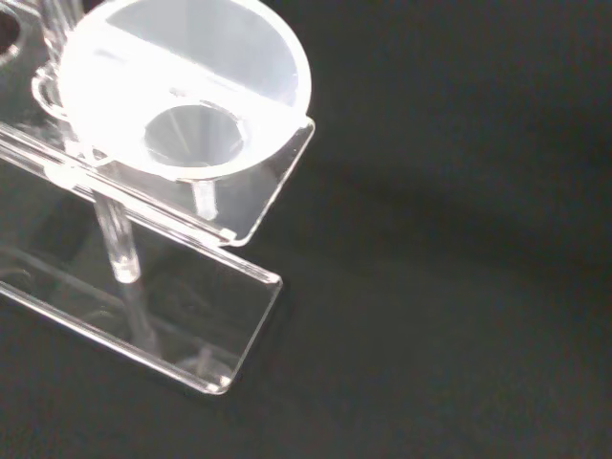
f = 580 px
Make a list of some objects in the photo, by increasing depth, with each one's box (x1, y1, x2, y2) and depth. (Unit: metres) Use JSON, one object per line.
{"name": "clear acrylic rack", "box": [0, 0, 315, 394], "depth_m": 0.265}
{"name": "white plastic funnel", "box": [58, 0, 311, 181], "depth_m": 0.267}

